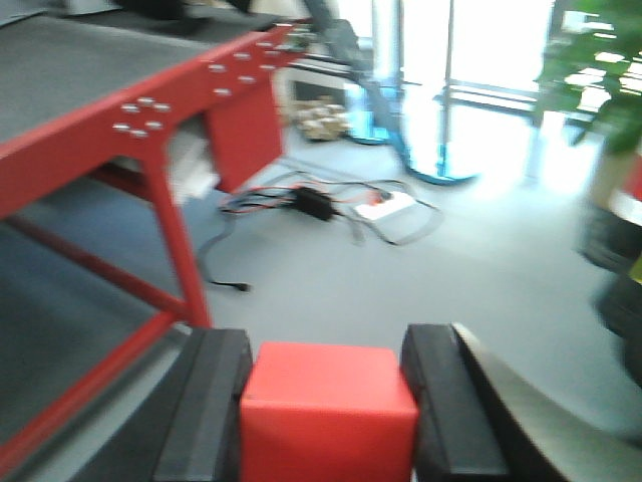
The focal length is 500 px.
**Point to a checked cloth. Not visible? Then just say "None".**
None

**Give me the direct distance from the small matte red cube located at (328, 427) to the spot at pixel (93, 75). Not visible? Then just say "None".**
4 ft

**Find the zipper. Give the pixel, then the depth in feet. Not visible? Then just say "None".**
None

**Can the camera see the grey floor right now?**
Yep

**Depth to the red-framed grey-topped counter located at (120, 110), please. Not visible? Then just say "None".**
3 ft

